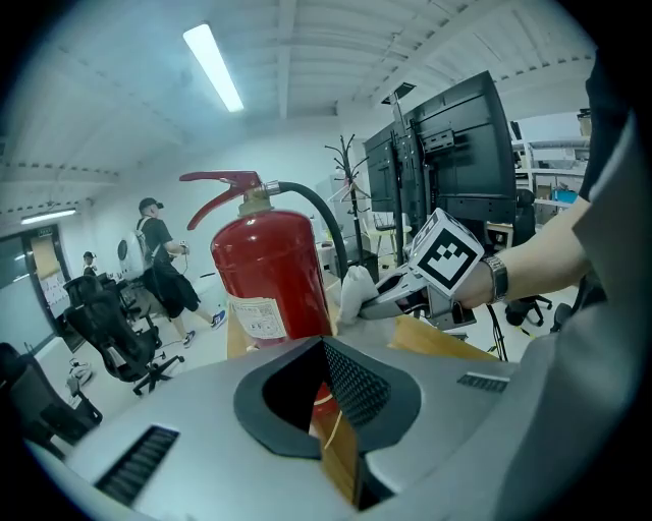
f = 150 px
Seen from the camera, of the extinguisher at 267,274 and the cloth at 357,292 the further one is the cloth.
Of pixel 360,350 and pixel 335,209, the one nearer the lens is pixel 360,350.
The distance from the camera to pixel 416,280 is 18 cm.
The direct distance between the cloth at 357,292 and pixel 335,209 works out to 179 cm.
